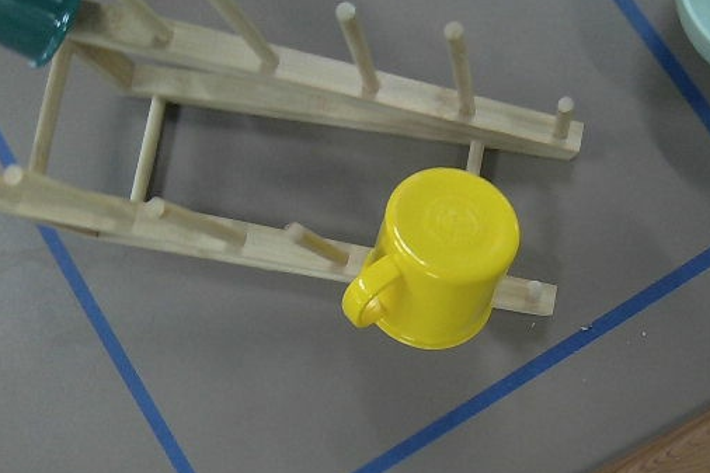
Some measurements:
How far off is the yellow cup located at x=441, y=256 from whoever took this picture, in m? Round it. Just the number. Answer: 0.30
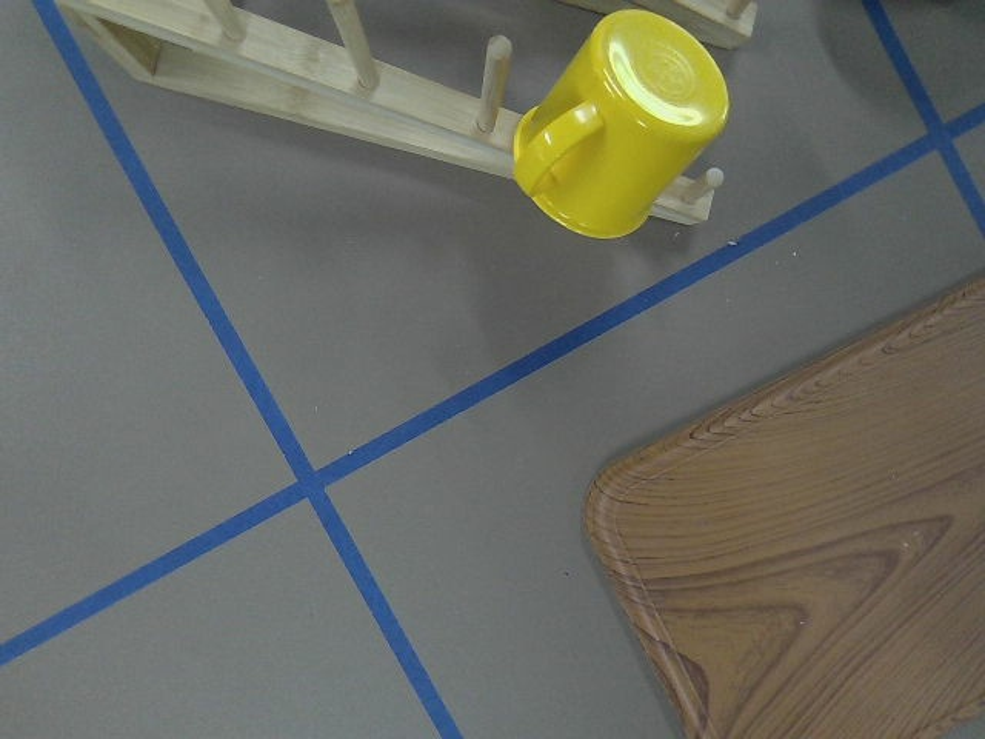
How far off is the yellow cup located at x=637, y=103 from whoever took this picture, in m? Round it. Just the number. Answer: 0.27
